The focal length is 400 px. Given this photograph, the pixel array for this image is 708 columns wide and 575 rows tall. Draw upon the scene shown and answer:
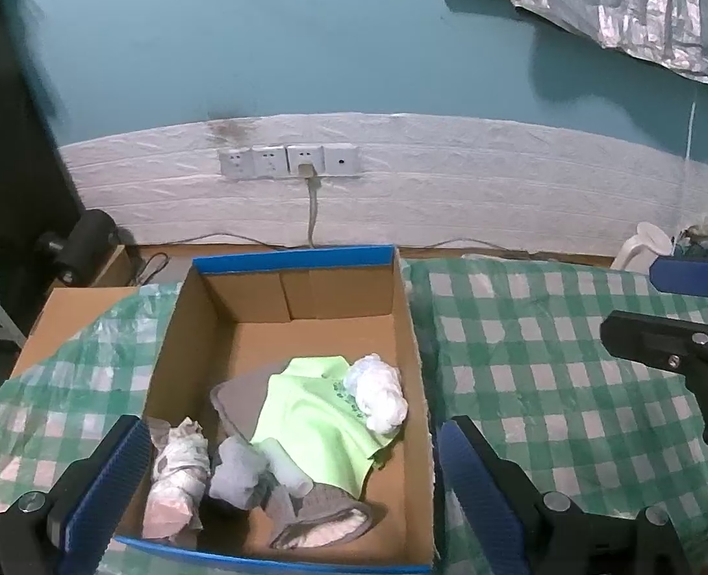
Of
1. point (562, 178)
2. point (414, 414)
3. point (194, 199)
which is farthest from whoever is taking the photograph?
point (194, 199)

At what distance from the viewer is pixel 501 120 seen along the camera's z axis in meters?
0.806

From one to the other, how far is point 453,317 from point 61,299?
0.574m

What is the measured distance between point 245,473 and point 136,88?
885 millimetres

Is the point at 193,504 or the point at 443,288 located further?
the point at 443,288

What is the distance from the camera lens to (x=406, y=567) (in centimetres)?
20.3

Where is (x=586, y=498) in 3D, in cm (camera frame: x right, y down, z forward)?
(25.5, 21.2, 32.5)

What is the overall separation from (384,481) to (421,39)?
30.47 inches

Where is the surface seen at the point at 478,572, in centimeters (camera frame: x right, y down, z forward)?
(12.0, 24.2, 27.0)

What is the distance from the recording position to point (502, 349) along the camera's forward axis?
455 mm

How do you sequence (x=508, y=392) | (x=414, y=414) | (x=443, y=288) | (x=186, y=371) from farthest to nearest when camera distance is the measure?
(x=443, y=288)
(x=508, y=392)
(x=186, y=371)
(x=414, y=414)

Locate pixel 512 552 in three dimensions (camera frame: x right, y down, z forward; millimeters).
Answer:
(36, 54, 65)

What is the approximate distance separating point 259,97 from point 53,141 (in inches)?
24.58

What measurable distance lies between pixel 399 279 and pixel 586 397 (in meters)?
0.284

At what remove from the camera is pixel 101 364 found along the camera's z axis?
439 mm

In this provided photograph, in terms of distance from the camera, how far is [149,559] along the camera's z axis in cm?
27.3

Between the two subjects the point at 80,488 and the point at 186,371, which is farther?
the point at 186,371

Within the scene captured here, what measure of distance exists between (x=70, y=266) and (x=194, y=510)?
0.869 meters

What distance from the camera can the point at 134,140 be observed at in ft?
2.807

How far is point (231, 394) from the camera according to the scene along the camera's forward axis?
0.392 meters

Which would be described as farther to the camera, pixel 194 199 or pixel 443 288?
pixel 194 199

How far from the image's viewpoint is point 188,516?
0.242 metres

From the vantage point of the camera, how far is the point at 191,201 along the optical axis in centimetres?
99.9
